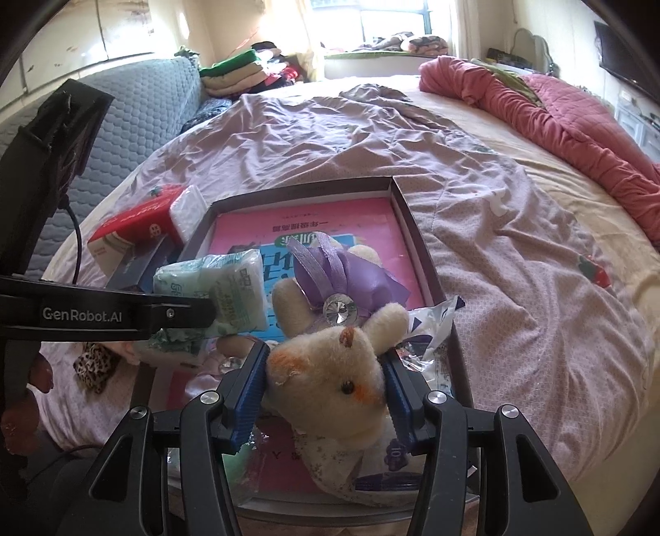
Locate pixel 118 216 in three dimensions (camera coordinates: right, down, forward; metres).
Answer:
(-0.289, -0.091, 0.260)

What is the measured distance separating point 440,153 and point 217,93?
1785mm

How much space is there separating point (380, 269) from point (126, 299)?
112 millimetres

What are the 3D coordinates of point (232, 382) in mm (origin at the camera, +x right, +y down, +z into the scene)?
(-34, 36, 84)

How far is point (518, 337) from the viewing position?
0.152m

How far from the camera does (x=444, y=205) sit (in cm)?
25.7

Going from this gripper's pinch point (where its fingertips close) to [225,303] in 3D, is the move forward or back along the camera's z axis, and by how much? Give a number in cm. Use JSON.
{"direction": "forward", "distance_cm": 2.6}

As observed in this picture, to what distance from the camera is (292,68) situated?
1.654 metres

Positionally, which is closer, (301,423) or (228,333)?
(301,423)

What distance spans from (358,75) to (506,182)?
8.910 ft

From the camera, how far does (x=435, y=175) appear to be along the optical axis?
1.017 feet

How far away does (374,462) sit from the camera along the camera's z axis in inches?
3.90

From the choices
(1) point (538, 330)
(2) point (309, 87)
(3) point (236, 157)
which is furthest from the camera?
(2) point (309, 87)

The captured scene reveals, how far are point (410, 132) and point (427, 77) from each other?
2.203 ft

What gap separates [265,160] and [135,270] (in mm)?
348

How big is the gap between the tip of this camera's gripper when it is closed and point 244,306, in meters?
0.065

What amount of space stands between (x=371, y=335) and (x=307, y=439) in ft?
0.203

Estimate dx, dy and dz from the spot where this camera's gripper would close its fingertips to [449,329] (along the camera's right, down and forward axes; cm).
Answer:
(7.2, -0.9, 0.7)

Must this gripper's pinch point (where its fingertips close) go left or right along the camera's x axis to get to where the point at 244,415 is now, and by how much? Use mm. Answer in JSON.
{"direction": "left", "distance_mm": 28}

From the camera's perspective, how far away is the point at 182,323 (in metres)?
0.125

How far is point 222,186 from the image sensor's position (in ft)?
1.329

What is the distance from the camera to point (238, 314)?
0.524ft

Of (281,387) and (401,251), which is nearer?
(281,387)

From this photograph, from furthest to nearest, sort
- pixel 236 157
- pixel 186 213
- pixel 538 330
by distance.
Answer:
pixel 236 157 > pixel 186 213 > pixel 538 330

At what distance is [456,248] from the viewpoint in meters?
0.217

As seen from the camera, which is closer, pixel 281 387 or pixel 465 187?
pixel 281 387

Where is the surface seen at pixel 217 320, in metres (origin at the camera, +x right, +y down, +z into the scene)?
(-0.071, 0.026, 0.156)
